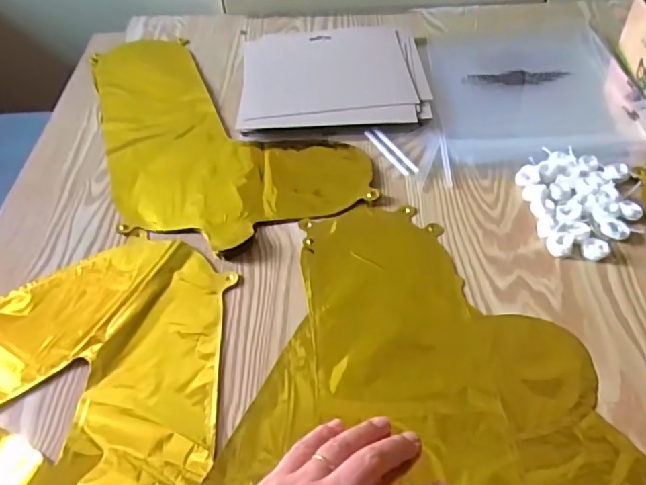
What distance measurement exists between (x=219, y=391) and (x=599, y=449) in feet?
0.844

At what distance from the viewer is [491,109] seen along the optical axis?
61.0cm

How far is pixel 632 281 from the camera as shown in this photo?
437 millimetres

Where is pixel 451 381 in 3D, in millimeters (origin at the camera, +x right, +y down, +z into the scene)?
(91, 98, 381)

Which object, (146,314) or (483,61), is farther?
(483,61)

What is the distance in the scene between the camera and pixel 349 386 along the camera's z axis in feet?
1.269

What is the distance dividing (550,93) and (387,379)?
416 mm

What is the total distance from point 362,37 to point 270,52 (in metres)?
0.119

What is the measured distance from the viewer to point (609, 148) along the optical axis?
55.7 cm

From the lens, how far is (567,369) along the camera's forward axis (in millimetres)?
382

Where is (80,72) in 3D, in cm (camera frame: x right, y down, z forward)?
(-32.0, -22.4, 71.5)

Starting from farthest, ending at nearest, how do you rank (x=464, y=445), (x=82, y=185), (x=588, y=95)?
1. (x=588, y=95)
2. (x=82, y=185)
3. (x=464, y=445)

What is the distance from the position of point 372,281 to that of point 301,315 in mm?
66

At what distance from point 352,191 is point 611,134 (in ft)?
0.941

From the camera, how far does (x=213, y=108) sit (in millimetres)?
647

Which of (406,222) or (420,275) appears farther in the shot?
(406,222)

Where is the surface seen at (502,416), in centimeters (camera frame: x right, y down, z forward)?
(12.0, 11.6, 36.2)

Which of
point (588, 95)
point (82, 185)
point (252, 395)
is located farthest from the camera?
point (588, 95)

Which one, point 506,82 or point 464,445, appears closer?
point 464,445

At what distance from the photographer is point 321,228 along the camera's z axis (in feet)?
1.628

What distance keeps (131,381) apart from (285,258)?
160 mm

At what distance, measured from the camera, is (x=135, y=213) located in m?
0.527

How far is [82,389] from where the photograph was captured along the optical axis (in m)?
0.398
